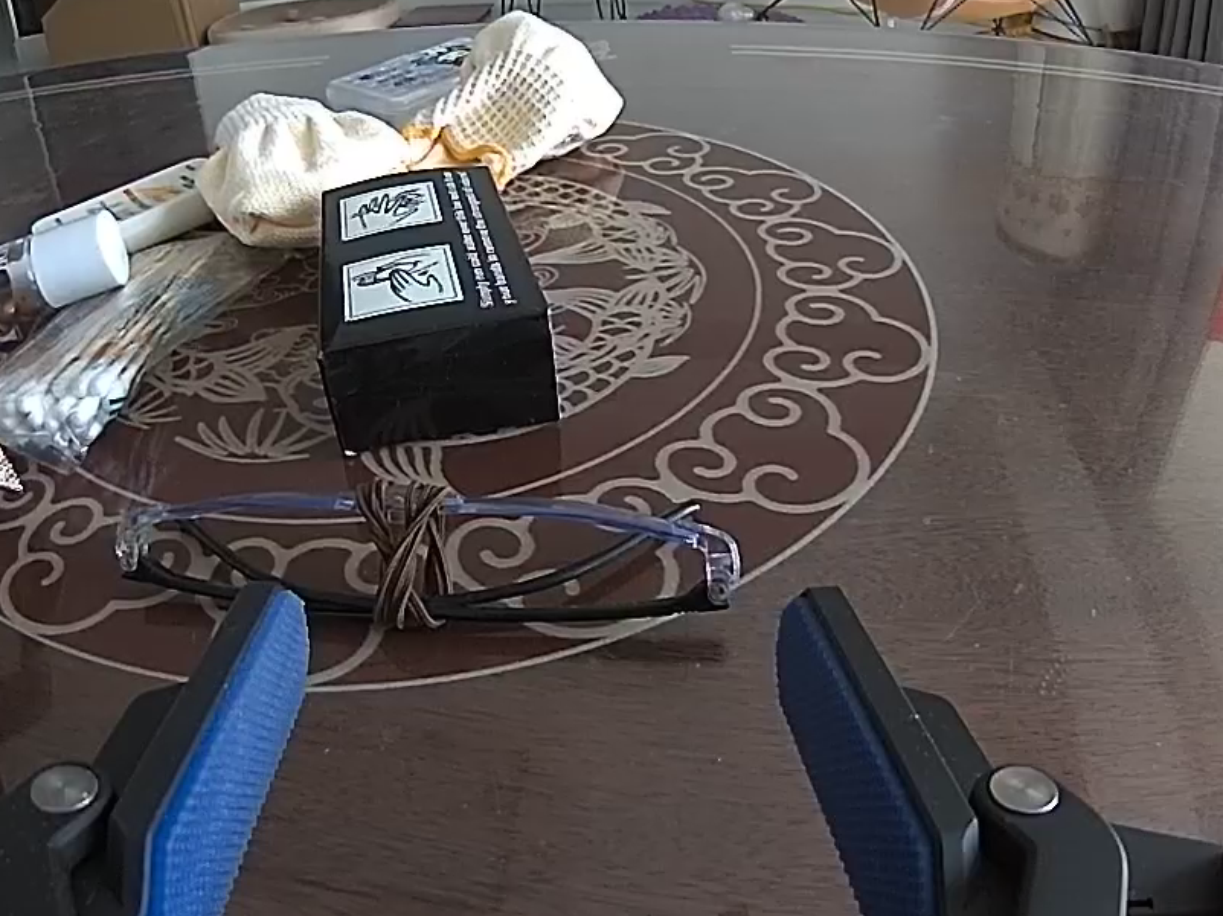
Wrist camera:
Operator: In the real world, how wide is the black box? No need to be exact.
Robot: 57 mm
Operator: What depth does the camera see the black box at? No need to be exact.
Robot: 230 mm
